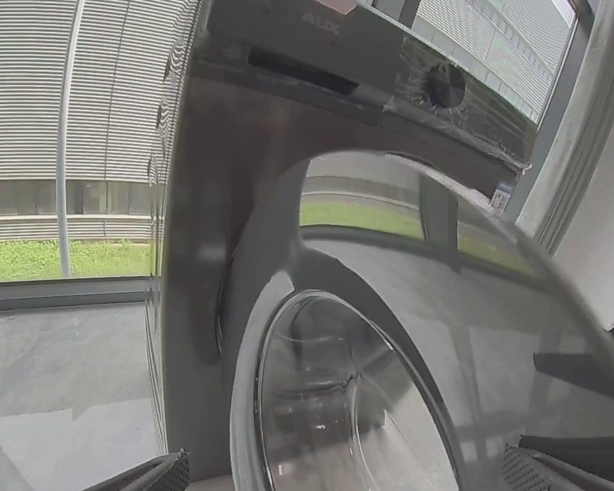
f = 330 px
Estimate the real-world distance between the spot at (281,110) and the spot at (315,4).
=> around 11.2cm
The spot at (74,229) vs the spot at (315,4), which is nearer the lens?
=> the spot at (315,4)
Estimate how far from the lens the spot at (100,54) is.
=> around 79.9cm
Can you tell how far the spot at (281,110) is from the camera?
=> around 32.8cm
